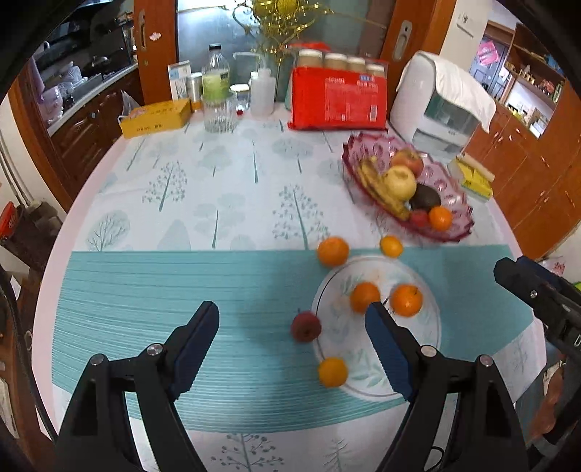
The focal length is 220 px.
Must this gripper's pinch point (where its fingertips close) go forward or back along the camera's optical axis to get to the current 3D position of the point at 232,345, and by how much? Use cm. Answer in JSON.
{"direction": "forward", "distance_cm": 9.8}

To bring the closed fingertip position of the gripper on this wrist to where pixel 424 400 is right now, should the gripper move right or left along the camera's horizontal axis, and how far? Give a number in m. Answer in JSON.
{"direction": "right", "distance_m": 0.042}

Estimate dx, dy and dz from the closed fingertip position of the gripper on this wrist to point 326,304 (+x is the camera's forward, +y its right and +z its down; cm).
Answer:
(13.8, 4.7, 3.7)

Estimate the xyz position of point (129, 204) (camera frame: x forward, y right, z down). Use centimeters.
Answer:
(31.1, -27.9, -7.3)

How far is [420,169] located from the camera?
36.5 cm

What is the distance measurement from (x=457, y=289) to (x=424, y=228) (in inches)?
4.97

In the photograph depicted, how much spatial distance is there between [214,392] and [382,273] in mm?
269

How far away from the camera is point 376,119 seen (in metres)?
0.498

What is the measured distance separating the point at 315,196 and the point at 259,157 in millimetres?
139

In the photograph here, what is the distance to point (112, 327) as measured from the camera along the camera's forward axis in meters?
0.208

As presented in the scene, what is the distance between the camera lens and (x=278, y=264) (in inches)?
11.44

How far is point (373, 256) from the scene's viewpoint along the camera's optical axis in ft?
1.038

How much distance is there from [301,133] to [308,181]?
17.8cm

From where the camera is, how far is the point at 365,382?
219 mm

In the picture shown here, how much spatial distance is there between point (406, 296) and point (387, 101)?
0.634 metres

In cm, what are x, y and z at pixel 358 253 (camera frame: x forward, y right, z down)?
(31.5, 10.2, 1.1)

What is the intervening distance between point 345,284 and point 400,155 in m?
0.277

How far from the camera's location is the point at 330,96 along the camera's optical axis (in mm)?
420

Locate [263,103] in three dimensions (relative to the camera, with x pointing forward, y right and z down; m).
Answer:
(0.481, -0.066, -0.363)

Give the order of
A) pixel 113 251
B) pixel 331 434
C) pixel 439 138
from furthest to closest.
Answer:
1. pixel 439 138
2. pixel 113 251
3. pixel 331 434

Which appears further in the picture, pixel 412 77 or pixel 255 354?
pixel 412 77

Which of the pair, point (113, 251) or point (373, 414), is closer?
point (373, 414)

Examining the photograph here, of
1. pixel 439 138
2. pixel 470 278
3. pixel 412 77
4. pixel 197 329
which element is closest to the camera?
pixel 197 329

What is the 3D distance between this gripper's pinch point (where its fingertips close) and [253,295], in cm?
14.2

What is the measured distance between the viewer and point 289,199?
0.353m

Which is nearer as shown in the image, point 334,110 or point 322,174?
point 322,174

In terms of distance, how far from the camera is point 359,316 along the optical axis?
0.265 m
